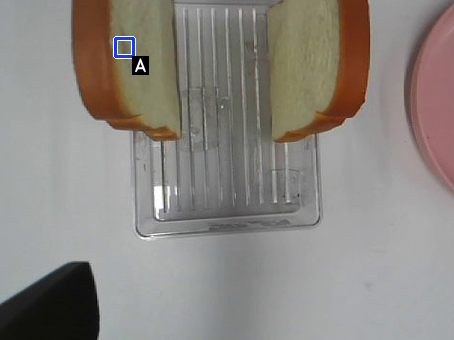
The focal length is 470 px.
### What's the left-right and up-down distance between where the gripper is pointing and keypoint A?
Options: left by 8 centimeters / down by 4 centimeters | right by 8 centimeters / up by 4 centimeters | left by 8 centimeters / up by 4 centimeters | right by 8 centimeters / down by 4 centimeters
left by 8 centimeters / up by 4 centimeters

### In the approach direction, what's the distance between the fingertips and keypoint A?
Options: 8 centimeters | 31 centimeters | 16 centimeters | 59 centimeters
16 centimeters

